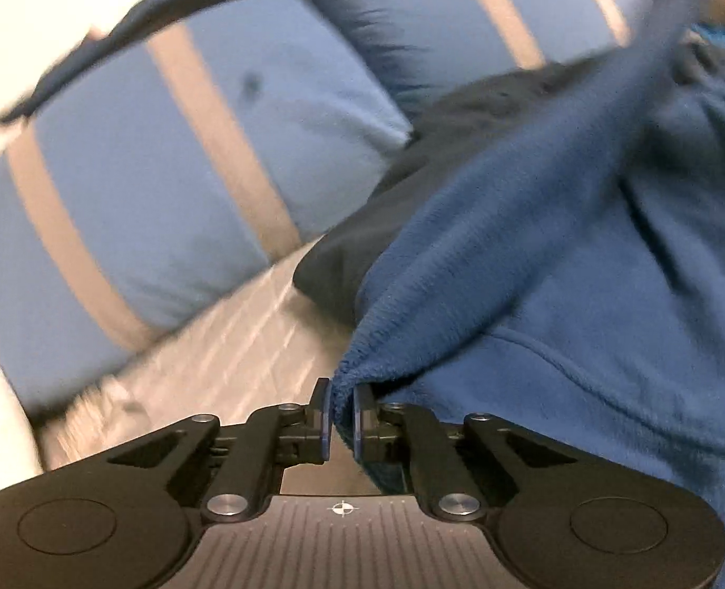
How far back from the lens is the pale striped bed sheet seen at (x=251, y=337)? 33.2 cm.
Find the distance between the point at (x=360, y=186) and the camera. 42.8 cm.
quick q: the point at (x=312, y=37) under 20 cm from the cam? Nope.
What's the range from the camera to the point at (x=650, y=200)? 18.1 cm.
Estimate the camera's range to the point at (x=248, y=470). 6.8 cm.
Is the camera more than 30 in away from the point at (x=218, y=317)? Nope.
